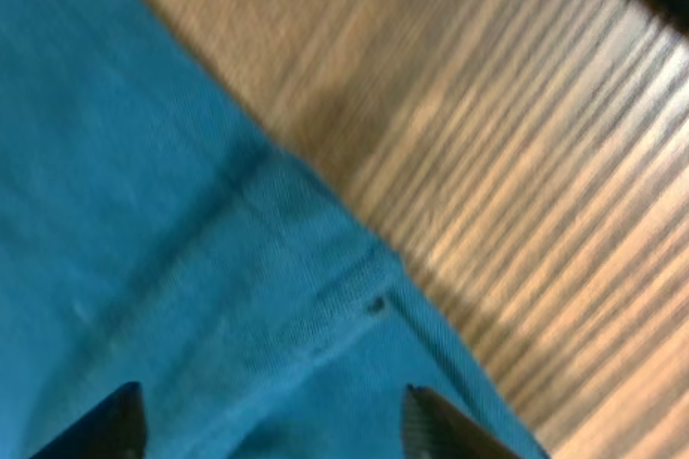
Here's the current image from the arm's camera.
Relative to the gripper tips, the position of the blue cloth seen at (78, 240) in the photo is higher.
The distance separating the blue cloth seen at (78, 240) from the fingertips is 113 mm.
